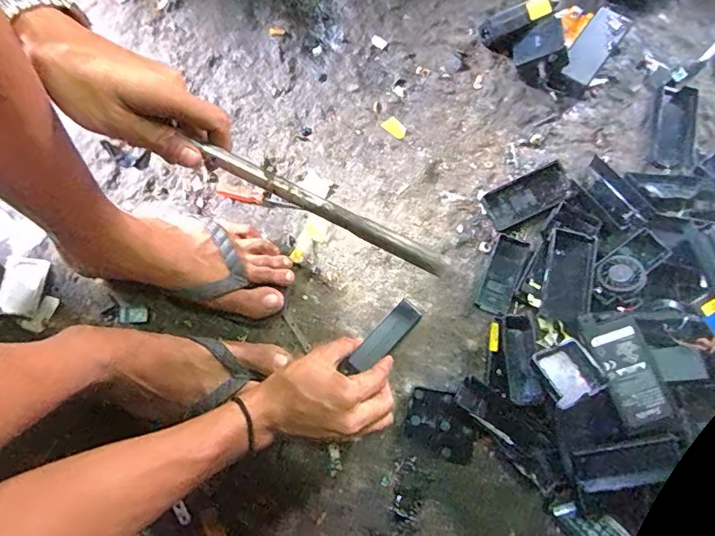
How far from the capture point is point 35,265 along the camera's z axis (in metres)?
0.527

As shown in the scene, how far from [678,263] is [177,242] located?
0.531m

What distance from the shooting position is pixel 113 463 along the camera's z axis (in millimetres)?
331

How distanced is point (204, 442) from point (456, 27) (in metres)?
0.565

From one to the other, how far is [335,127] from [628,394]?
42.5cm

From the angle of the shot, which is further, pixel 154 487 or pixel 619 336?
pixel 619 336

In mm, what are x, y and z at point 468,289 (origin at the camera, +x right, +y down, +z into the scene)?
(126, 24, 526)

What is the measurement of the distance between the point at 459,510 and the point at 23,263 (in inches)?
21.56

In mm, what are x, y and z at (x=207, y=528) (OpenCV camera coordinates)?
(-155, 268, 479)

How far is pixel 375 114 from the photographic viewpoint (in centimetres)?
57.2

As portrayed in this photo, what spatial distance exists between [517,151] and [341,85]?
0.231 meters

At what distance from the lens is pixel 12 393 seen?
10.93 inches

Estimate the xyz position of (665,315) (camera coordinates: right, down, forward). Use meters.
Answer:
(0.303, 0.047, 0.459)

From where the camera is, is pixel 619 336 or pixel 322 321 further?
pixel 322 321

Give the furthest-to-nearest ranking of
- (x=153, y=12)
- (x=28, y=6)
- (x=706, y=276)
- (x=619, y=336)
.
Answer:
1. (x=153, y=12)
2. (x=706, y=276)
3. (x=619, y=336)
4. (x=28, y=6)

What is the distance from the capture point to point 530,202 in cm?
54.5

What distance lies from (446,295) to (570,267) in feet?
0.447

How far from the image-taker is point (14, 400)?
0.905ft

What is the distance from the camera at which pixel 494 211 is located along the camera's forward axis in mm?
544

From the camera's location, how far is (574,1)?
0.598m

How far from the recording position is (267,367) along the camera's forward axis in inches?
18.80

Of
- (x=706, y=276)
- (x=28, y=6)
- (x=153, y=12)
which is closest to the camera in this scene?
(x=28, y=6)

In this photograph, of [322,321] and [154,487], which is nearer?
[154,487]
